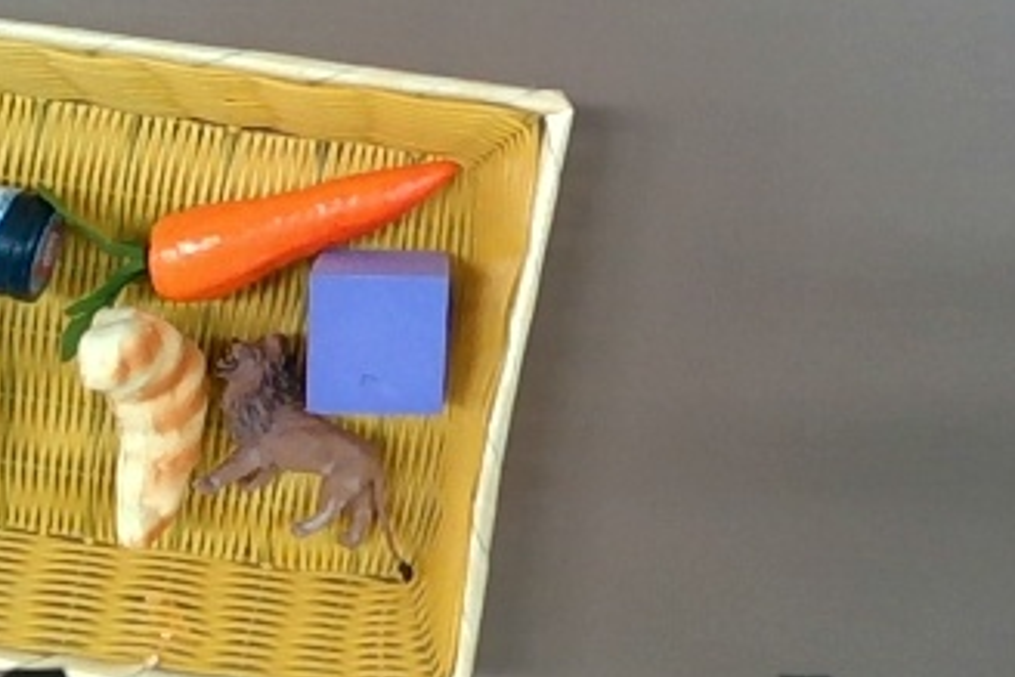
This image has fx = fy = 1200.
Q: Which object has less sideways clearance from the picture's left border, the carrot or the purple block located at x=379, y=307?
A: The carrot.
Q: Cutting the print down the middle and keeping only the left piece, would you still have most of the carrot?
A: Yes.
